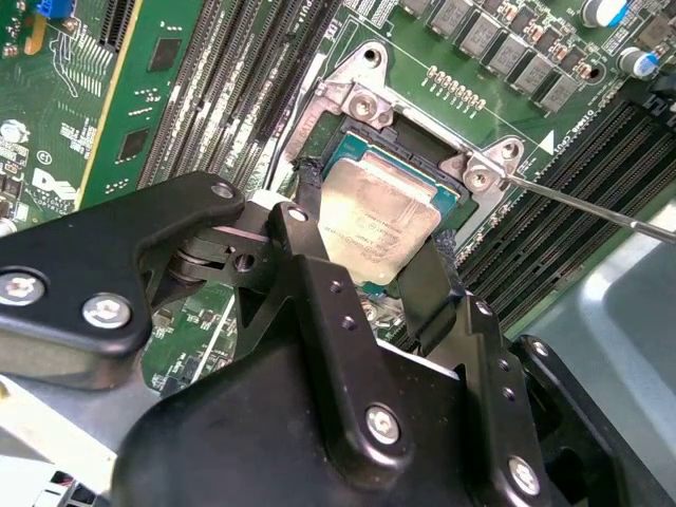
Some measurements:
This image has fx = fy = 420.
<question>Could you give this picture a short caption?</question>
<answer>Robot gripper at an open processor socket</answer>
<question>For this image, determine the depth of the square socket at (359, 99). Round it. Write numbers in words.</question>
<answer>Thirteen centimetres.</answer>
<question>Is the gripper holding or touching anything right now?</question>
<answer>Its fingers are on either side of a silver-topped processor and appear to be gripping it.</answer>
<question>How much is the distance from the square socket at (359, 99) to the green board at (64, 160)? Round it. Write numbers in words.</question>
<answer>Eleven centimetres.</answer>
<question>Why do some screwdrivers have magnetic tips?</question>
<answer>A magnetic tip holds steel screws in place so they are easier to position and less likely to drop.</answer>
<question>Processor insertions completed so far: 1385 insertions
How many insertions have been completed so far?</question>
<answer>1385 insertions</answer>
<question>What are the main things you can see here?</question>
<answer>A black gripper, a processor, its socket, memory slots and a green circuit board</answer>
